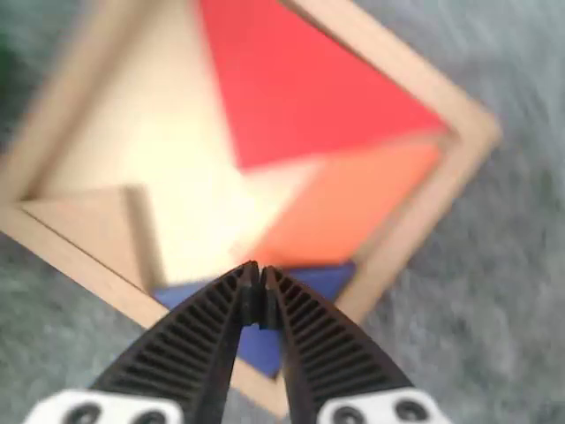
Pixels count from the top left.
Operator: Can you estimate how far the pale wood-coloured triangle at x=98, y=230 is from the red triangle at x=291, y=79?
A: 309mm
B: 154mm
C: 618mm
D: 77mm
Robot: D
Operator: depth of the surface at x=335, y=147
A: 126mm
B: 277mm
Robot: A
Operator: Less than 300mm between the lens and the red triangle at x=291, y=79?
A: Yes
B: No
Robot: A
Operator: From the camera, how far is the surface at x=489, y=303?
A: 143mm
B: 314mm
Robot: A
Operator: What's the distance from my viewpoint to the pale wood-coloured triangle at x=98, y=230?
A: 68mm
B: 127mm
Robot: B
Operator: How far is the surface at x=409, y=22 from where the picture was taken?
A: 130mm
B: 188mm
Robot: A
